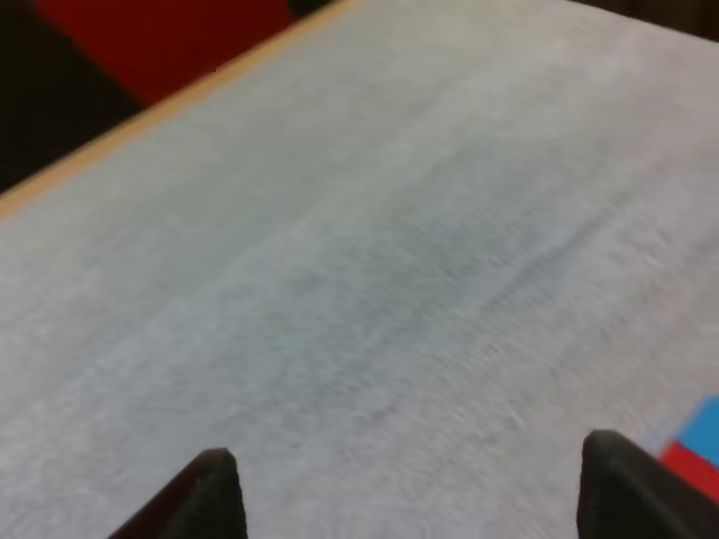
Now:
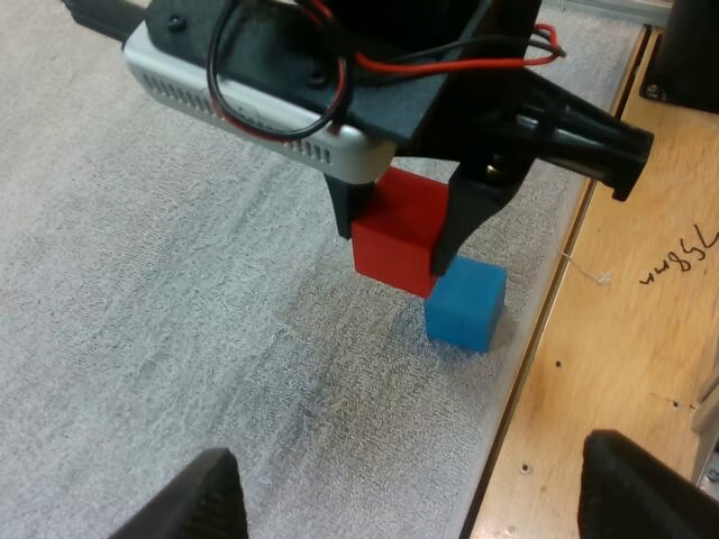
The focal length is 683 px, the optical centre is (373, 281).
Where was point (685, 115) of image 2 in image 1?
out of view
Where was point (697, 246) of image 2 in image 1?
out of view
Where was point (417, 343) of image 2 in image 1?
hidden
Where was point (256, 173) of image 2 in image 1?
[520, 260]
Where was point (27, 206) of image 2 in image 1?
[310, 243]
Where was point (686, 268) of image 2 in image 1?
out of view
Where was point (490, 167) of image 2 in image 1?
out of view
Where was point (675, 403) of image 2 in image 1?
out of view
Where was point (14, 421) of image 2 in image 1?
[256, 432]
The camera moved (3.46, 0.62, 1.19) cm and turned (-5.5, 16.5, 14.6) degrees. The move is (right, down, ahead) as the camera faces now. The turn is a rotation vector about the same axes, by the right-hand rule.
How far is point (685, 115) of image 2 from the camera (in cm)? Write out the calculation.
Match in image 1: out of view, so can't triangulate
Depth by eye ≈ 50.1 cm
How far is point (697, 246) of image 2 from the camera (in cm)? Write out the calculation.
Match in image 1: out of view, so can't triangulate
Depth by eye ≈ 43.6 cm
